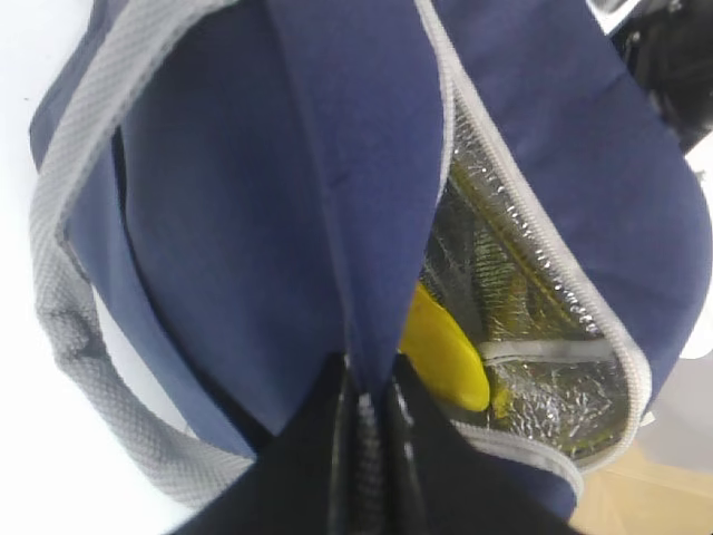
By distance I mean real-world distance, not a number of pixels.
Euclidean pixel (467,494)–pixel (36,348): 258 mm
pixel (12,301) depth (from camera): 263 mm
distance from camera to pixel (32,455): 258 mm
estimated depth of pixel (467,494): 69 mm
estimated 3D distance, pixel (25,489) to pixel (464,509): 264 mm
